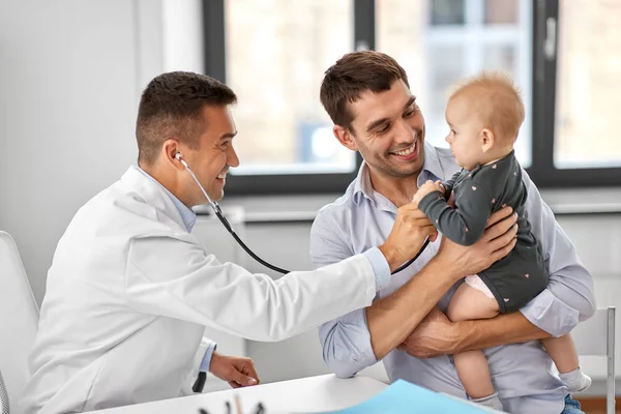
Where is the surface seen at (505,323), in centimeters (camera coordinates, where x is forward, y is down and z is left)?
(158, 23, -39)

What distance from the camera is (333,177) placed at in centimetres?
333

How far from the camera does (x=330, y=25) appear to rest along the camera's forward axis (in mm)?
3309

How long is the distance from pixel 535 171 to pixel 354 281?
2.10 meters

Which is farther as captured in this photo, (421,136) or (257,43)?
(257,43)

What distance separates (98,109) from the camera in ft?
9.86

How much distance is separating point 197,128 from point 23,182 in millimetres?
1673

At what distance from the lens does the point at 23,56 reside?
2979 mm

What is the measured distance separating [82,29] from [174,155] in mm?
1598

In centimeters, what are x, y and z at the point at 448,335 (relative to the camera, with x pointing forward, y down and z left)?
(155, 25, -27)

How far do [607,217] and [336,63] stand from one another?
1681 millimetres

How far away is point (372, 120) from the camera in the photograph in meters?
1.75

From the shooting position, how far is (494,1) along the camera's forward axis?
3350 mm

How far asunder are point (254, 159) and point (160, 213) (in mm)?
1902

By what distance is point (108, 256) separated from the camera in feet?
4.73

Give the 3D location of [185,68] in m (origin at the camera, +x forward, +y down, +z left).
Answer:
(3.19, -0.55, 0.50)

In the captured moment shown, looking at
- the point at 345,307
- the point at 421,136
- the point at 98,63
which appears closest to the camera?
the point at 345,307

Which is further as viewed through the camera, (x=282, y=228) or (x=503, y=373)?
(x=282, y=228)

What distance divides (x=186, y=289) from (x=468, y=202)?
52cm

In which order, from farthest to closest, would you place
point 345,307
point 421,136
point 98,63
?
1. point 98,63
2. point 421,136
3. point 345,307

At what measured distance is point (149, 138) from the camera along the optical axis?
1620 millimetres

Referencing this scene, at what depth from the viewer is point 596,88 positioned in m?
3.39
